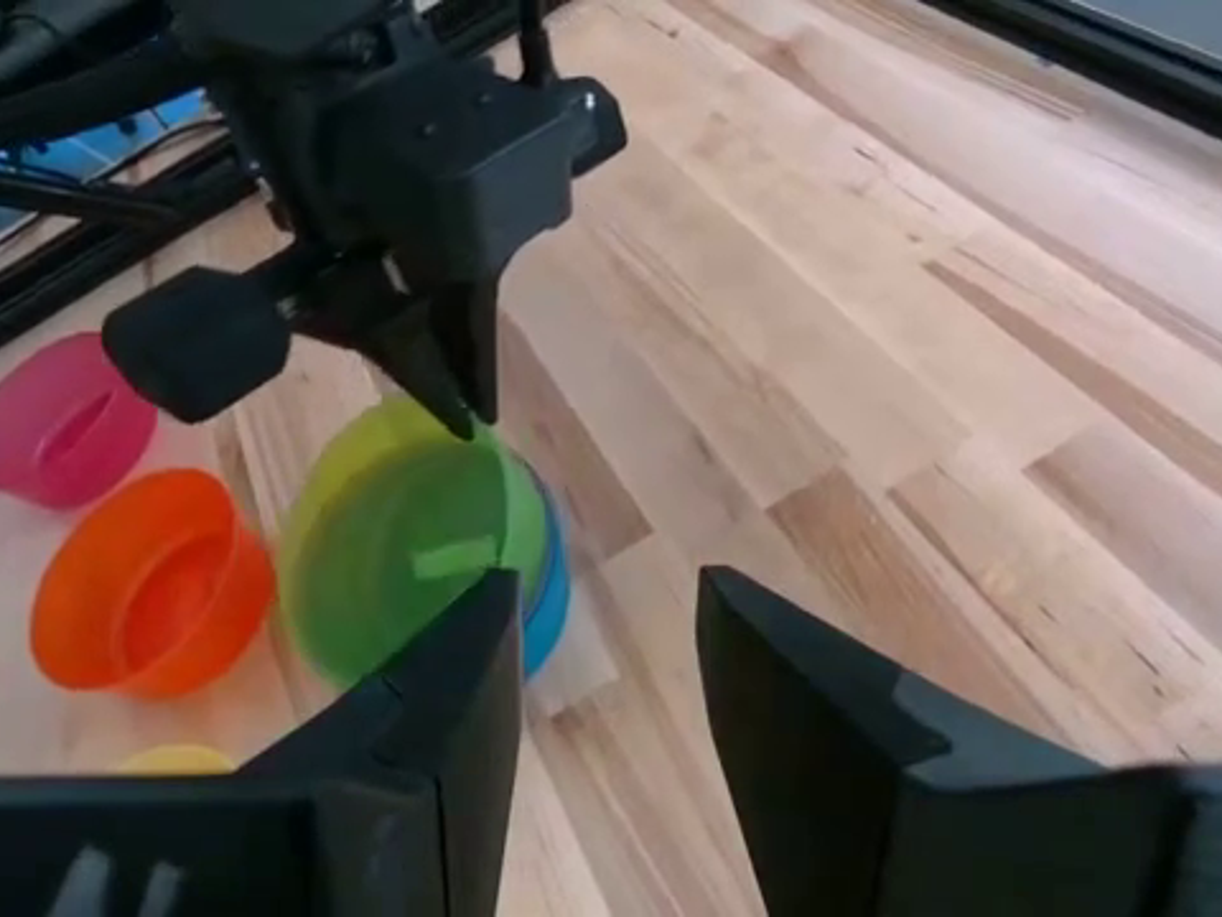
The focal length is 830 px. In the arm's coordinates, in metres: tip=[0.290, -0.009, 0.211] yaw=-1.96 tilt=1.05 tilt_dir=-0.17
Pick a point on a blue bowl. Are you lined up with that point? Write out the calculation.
Blue bowl: pixel (540, 612)
Spot straight below the gripper: (805, 896)
Gap right in the picture: about -0.079 m
Gap up in the picture: about 0.101 m
Picture right, in the arm's axes = (cos(yaw), sin(yaw)) = (cos(-1.96), sin(-1.96)) = (-0.379, -0.925)
Picture up, in the arm's axes = (-sin(yaw), cos(yaw)) = (0.925, -0.379)
Move = gap right * picture right + gap up * picture up = -0.079 * (-0.379, -0.925) + 0.101 * (0.925, -0.379) = (0.123, 0.035) m
New position = tip + move = (0.290, -0.009) + (0.123, 0.035) = (0.413, 0.026) m
Length of the move = sqrt(0.123^2 + 0.035^2) = 0.128 m
Lined up (within 0.02 m)? 0.128 >= 0.02, so no
